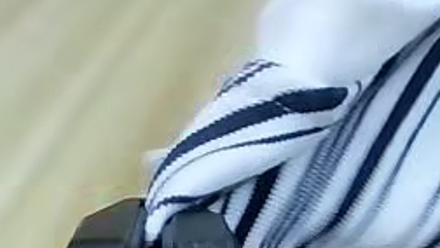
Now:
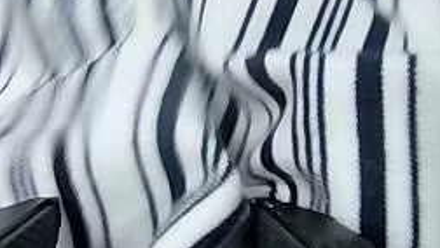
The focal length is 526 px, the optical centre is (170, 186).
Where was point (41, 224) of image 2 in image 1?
on the gripper
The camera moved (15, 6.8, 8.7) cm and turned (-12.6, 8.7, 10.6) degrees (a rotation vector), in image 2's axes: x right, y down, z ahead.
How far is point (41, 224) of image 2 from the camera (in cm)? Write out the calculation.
Same point in image 1: it moves with the camera, so can't triangulate
Estimated depth ≈ 8.9 cm
